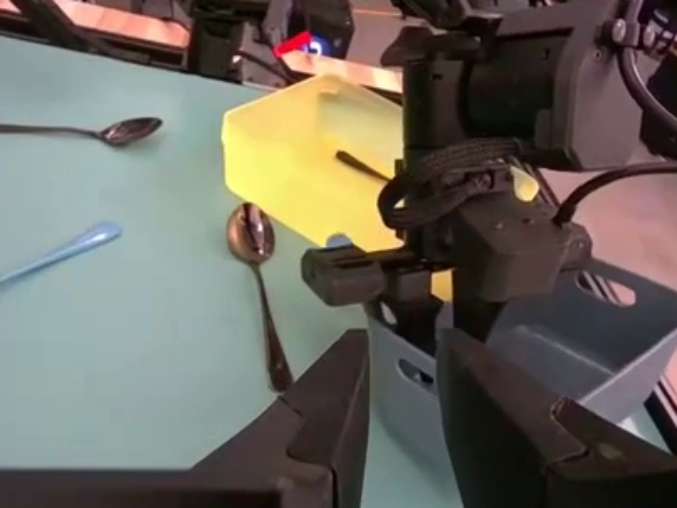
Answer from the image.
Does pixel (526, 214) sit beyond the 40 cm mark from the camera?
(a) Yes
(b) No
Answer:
(b)
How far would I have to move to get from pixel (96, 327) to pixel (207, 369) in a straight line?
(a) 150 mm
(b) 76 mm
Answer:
(b)
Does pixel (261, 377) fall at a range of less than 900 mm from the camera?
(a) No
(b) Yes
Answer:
(b)
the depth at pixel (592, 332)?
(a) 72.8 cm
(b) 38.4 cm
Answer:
(b)
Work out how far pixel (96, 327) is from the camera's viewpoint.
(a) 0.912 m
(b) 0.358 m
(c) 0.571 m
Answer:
(b)
